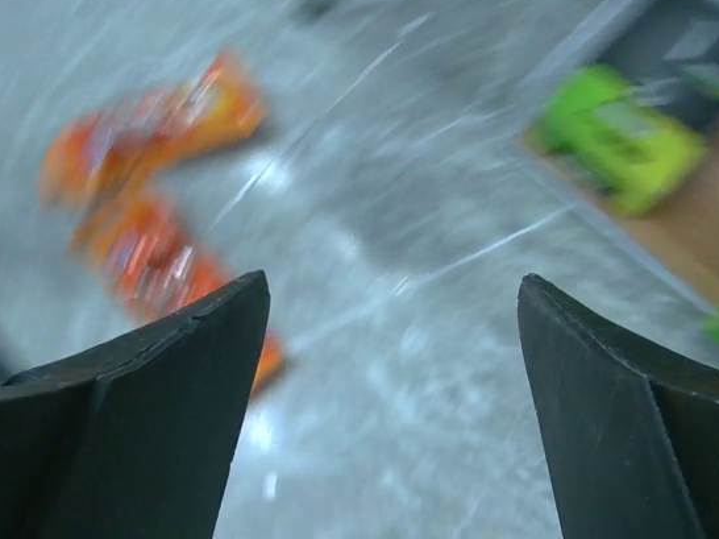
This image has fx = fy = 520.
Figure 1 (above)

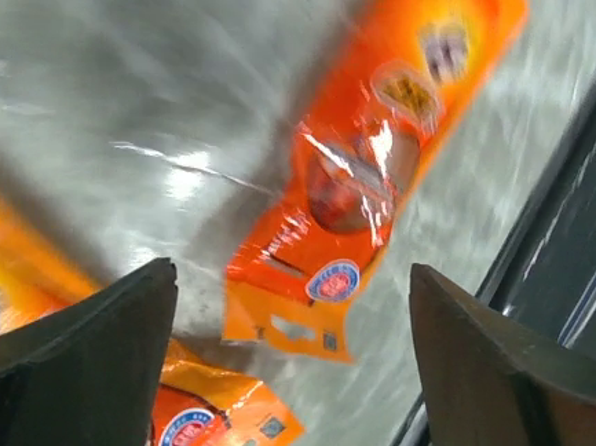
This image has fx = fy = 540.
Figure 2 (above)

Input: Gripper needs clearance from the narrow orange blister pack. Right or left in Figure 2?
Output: Left
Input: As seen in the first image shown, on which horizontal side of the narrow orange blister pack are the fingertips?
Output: Right
